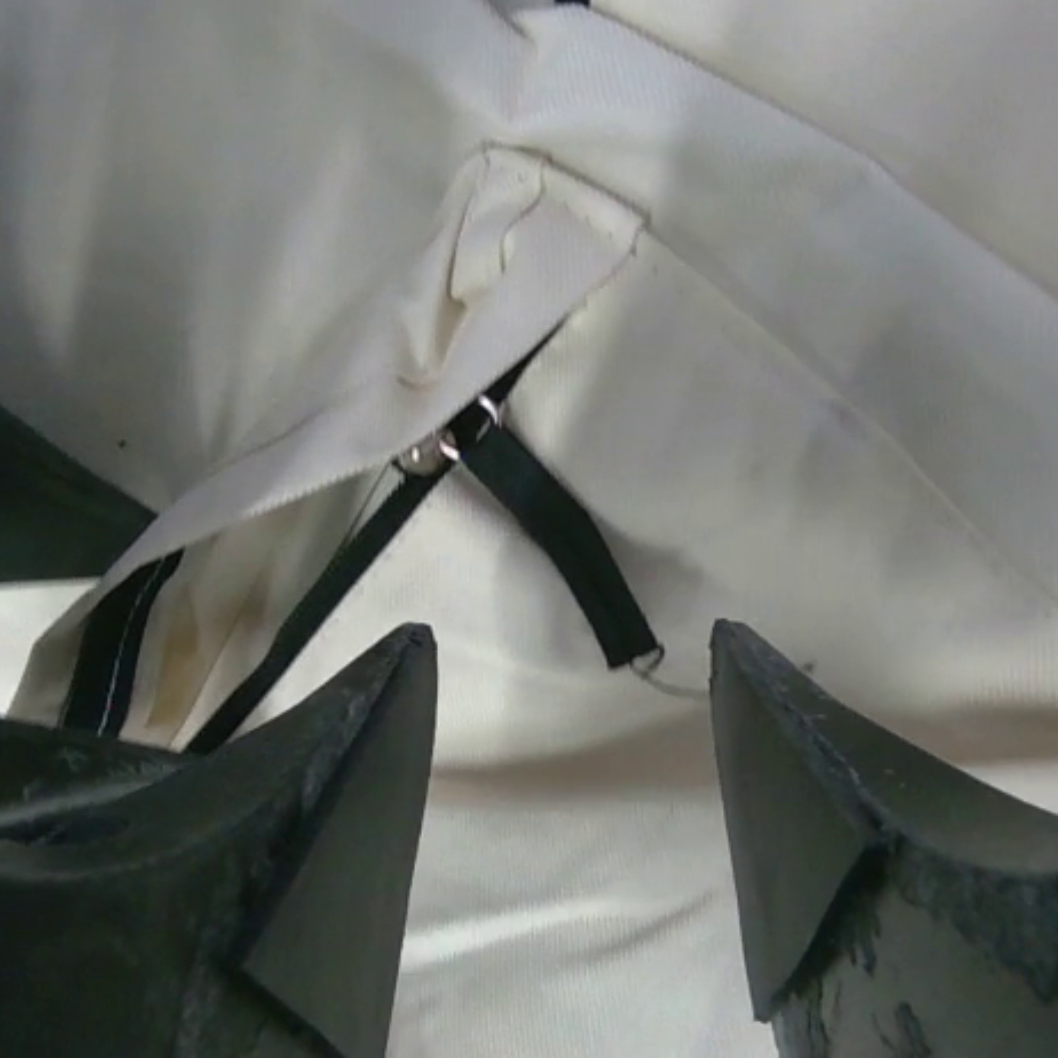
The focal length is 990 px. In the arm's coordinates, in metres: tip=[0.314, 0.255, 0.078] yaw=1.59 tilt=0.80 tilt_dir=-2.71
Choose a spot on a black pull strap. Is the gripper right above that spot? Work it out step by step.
Black pull strap: at (569, 543)
Spot straight below the gripper: (616, 610)
Error right in the picture ≈ -0.009 m
Error up in the picture ≈ 0.011 m
Picture right, in the arm's axes = (cos(yaw), sin(yaw)) = (cos(1.59), sin(1.59)) = (-0.019, 1.000)
Picture up, in the arm's axes = (-sin(yaw), cos(yaw)) = (-1.000, -0.019)
Move = error right × picture right + error up × picture up = -0.009 × (-0.019, 1.000) + 0.011 × (-1.000, -0.019) = (-0.011, -0.009) m
New position = tip + move = (0.314, 0.255) + (-0.011, -0.009) = (0.303, 0.246) m
Distance to move = √((-0.011)² + (-0.009)²) = 0.014 m
Lined up (within 0.02 m)? 0.014 < 0.02, so yes
